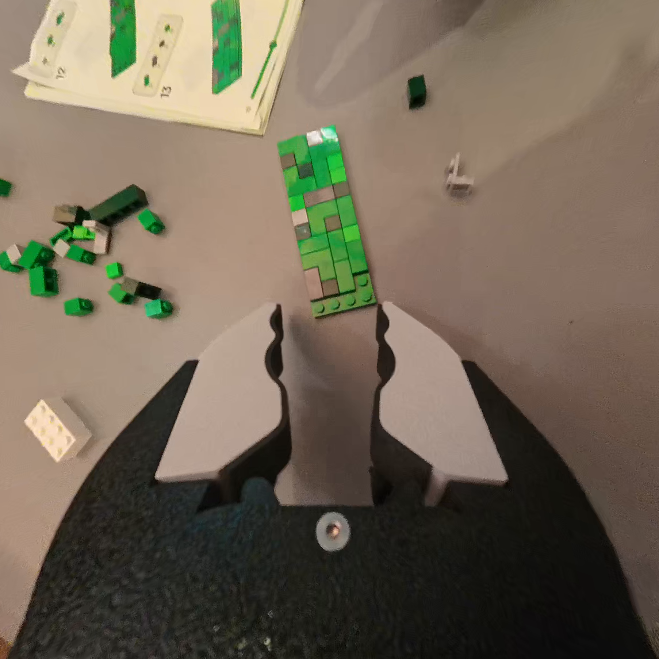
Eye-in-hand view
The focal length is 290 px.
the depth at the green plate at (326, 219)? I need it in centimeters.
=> 15.0 centimeters
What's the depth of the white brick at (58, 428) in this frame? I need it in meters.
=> 0.158 meters
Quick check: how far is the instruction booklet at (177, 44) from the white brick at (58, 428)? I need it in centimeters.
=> 23.5 centimeters
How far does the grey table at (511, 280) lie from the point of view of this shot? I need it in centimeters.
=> 13.8 centimeters
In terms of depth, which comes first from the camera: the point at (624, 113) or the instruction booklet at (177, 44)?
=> the point at (624, 113)
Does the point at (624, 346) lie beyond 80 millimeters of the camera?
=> yes
